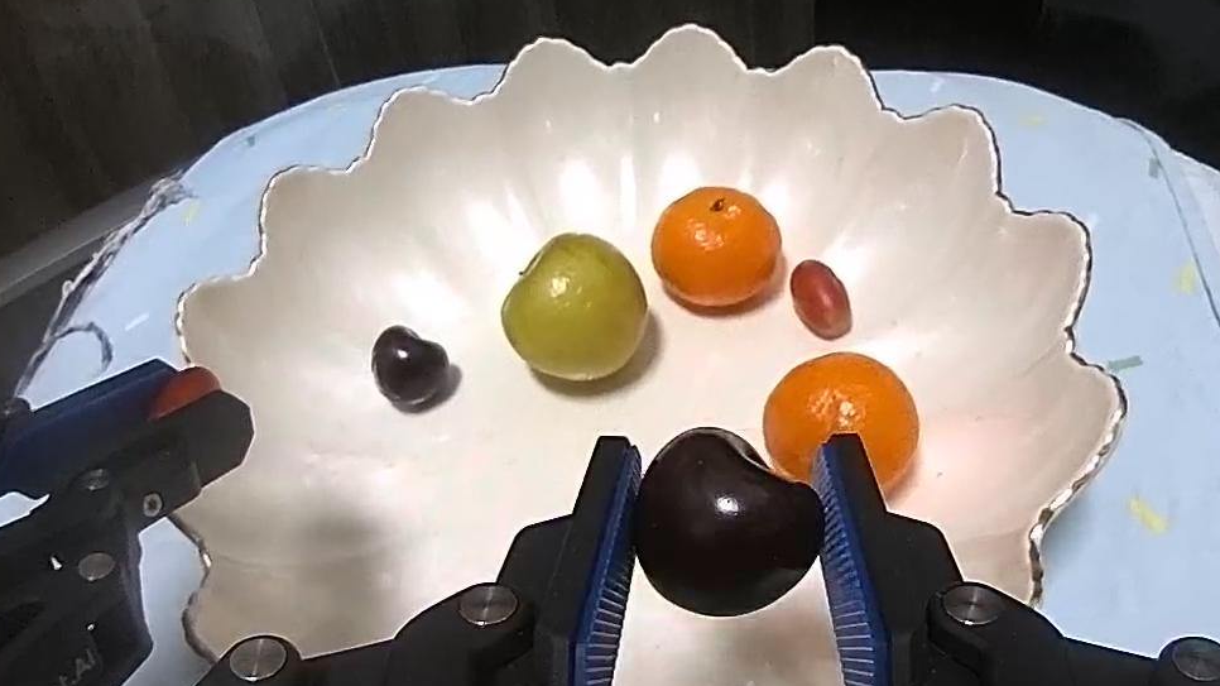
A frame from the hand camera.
Prompt: Determine the physical width of the small orange fruit at [717, 240]. Reply in plain English.
Response: Width-wise, the small orange fruit at [717, 240] comes in at 46 mm.

Prompt: What is the depth value of the big dark cherry at [725, 537]? Reply in plain English.
Response: The big dark cherry at [725, 537] appears at a camera distance of 99 mm.

